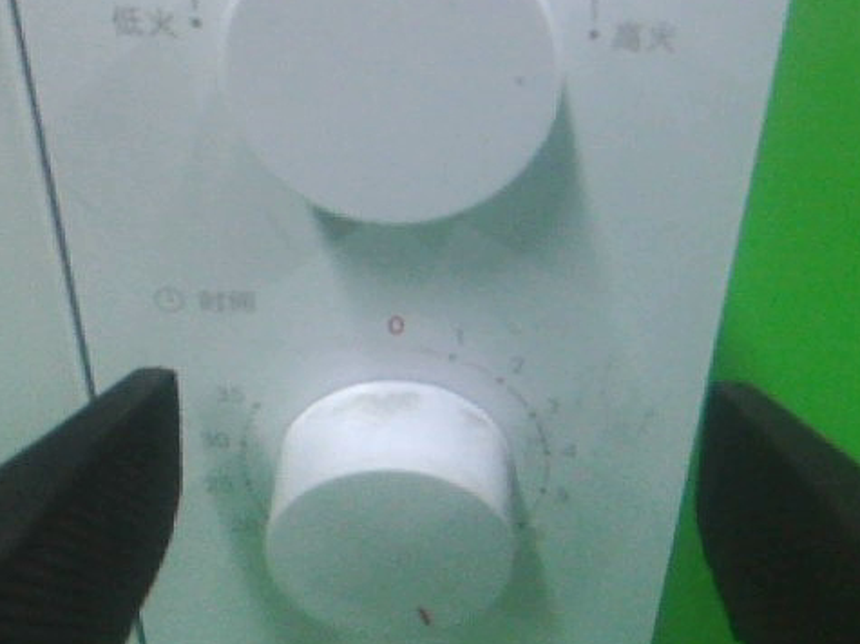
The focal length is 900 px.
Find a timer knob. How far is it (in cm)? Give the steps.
Position in the image: (393, 500)
Opposite edges: (391, 382), (391, 623)
Apparent size = 623 - 382 = 241 px
Real size: about 3.6 cm
Distance = focal length * real size / apparent size = 900 * 3.6 / 241 = 13.4 cm
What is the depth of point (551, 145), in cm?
11.6
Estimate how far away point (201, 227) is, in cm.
12.1
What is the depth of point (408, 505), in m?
0.124
